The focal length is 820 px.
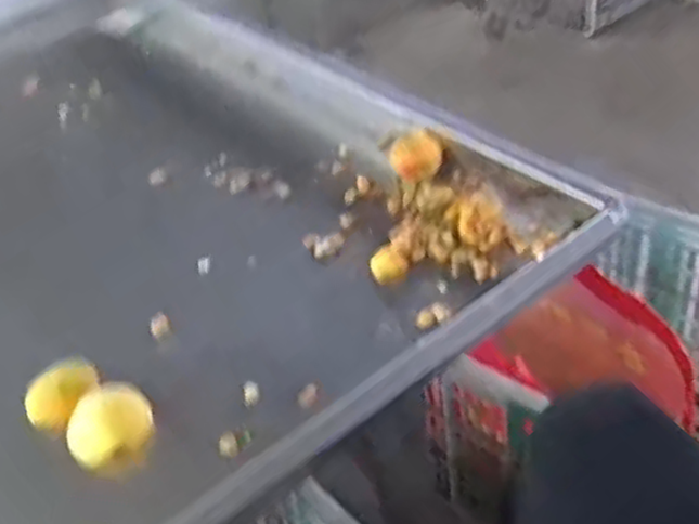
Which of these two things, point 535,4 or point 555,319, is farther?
point 535,4

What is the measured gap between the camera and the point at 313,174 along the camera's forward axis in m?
0.88

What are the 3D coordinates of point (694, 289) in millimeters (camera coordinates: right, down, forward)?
(425, 34, 1003)

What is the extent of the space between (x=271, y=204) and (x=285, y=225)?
4.2cm

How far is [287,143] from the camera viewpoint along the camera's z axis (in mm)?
946

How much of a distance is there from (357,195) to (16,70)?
55.6 cm

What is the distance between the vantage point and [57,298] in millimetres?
862

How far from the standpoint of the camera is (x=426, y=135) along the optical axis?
85.1 cm

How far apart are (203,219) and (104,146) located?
17.7 cm

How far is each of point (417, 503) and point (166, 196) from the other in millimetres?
414

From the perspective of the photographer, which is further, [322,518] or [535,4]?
[535,4]

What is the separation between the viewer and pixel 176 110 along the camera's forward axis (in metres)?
1.01

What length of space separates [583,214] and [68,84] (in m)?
0.70

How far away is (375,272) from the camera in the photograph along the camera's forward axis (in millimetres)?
747

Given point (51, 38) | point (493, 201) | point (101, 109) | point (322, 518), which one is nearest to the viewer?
point (322, 518)

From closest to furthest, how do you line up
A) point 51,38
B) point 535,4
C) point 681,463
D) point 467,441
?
point 681,463 < point 467,441 < point 51,38 < point 535,4

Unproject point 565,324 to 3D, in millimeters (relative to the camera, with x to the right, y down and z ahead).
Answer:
(275, 79, 1043)

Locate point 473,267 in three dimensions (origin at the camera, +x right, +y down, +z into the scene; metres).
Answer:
(0.113, 0.005, 0.743)

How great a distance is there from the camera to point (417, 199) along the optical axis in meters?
0.81

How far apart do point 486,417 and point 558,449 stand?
0.36 metres

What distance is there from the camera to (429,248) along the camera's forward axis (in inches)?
30.21

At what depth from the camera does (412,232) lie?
0.77 meters

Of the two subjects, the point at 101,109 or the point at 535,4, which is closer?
the point at 101,109
